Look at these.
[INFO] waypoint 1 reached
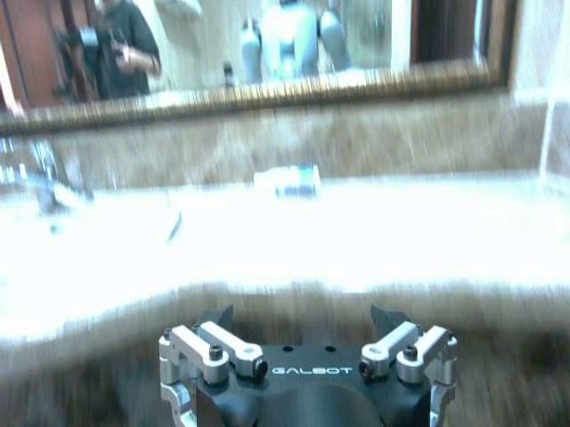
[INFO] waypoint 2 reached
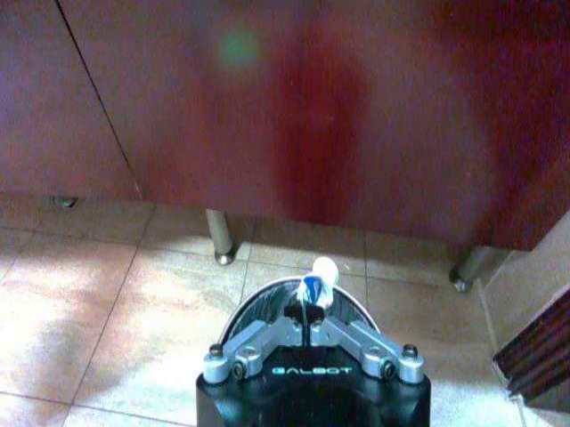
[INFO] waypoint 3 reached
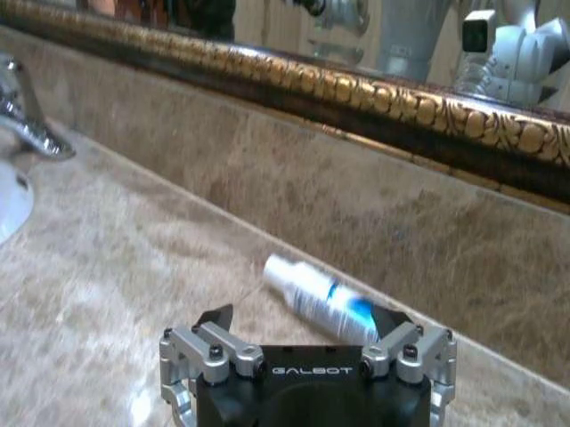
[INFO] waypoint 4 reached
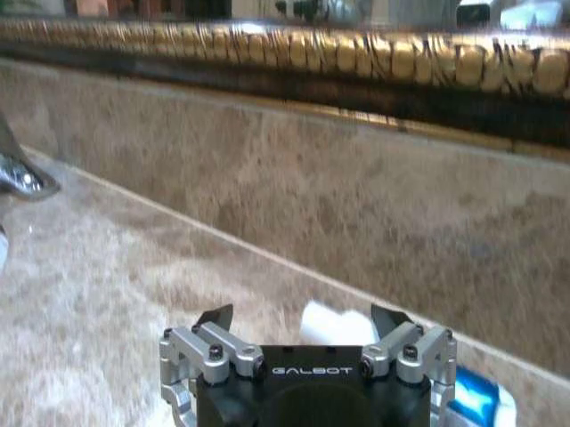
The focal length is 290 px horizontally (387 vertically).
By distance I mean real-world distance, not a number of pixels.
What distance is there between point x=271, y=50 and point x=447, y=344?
~0.202 meters

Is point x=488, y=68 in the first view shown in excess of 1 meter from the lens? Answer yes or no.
No

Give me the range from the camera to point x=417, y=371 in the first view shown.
~0.119 meters

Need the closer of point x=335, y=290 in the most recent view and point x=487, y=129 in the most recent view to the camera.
Point x=487, y=129 in the most recent view

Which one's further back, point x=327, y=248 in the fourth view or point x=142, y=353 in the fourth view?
Point x=327, y=248 in the fourth view

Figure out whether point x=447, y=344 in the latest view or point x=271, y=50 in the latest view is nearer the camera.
Point x=447, y=344 in the latest view

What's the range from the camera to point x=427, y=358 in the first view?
~0.131 meters

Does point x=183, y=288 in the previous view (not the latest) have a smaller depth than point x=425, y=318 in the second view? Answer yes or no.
Yes

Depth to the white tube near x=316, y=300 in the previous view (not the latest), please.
~0.288 meters

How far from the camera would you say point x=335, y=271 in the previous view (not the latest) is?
~0.364 meters

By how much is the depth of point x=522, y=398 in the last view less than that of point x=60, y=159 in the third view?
0.297 meters

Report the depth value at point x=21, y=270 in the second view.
~0.735 meters

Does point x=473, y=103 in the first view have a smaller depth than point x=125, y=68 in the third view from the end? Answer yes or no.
No

